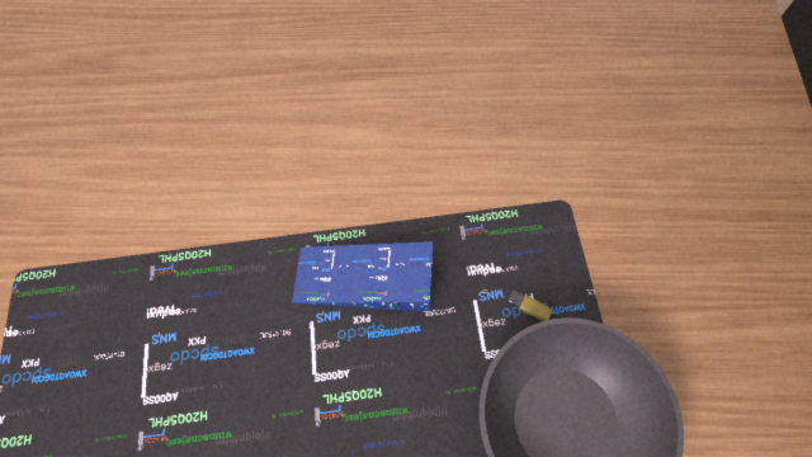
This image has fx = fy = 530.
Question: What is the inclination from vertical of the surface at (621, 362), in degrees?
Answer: 35°

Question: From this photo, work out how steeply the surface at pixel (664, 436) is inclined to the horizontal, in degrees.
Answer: 68°

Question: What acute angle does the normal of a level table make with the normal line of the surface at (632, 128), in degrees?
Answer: 0°

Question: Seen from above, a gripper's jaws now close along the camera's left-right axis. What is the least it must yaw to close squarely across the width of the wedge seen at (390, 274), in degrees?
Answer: 81°

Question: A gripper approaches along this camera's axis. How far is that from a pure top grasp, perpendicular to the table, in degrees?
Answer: 23°

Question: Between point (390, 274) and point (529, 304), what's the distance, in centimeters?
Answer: 12.9 centimetres

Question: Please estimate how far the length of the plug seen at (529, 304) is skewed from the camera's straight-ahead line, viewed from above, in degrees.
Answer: 55°

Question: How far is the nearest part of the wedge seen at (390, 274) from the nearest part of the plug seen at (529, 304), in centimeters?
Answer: 7.1 centimetres

